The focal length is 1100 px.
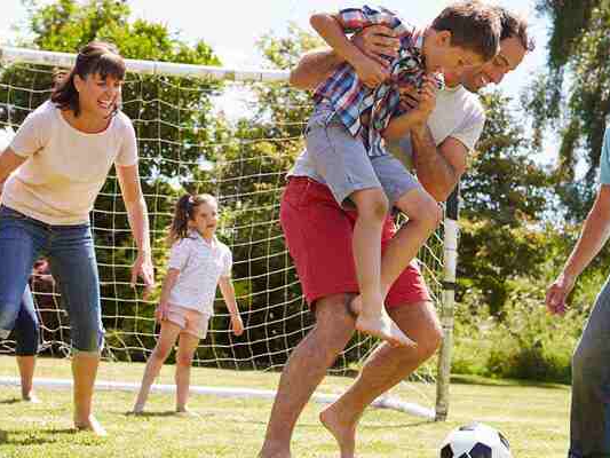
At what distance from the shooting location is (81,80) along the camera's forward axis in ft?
15.7

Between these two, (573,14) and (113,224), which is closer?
(113,224)

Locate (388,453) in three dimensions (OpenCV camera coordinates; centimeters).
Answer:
(41, 109, 537)

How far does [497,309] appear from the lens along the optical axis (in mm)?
21351

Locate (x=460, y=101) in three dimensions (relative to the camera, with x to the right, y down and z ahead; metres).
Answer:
(0.61, -0.50, 4.29)

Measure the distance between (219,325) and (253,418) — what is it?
21.6 ft

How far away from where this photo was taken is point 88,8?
23.8 metres

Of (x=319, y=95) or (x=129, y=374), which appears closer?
(x=319, y=95)

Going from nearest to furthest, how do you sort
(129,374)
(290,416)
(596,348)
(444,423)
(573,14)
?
1. (290,416)
2. (596,348)
3. (444,423)
4. (129,374)
5. (573,14)

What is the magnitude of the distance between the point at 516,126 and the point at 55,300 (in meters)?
13.2

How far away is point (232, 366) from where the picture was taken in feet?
47.7

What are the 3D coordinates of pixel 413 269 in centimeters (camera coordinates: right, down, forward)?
(42, 16, 422)

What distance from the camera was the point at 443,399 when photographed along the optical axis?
7718mm

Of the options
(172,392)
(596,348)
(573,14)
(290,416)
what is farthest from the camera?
(573,14)

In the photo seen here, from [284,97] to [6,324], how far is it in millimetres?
8031

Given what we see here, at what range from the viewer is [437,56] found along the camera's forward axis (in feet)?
12.8

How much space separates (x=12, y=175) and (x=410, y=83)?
2067mm

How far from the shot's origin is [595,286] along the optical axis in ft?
70.0

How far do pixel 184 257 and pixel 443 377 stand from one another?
1999 mm

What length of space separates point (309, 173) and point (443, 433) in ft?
10.6

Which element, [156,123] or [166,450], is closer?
[166,450]

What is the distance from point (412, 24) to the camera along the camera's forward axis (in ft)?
13.3

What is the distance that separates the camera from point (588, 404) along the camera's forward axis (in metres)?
4.49
